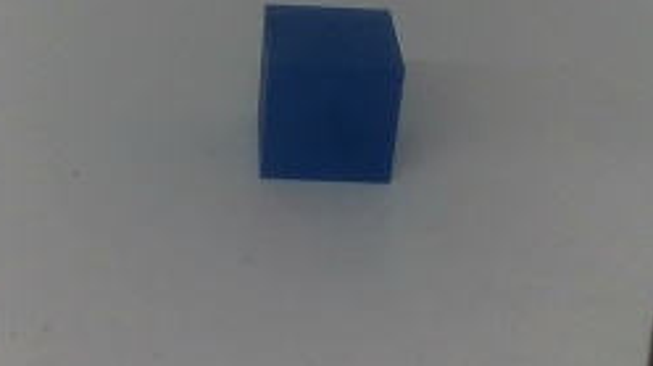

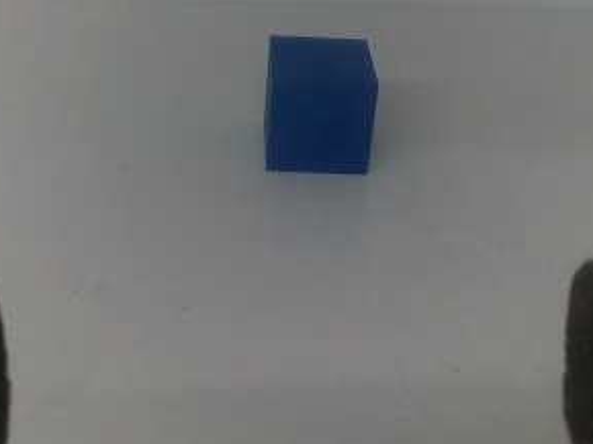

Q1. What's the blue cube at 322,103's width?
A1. 52 millimetres.

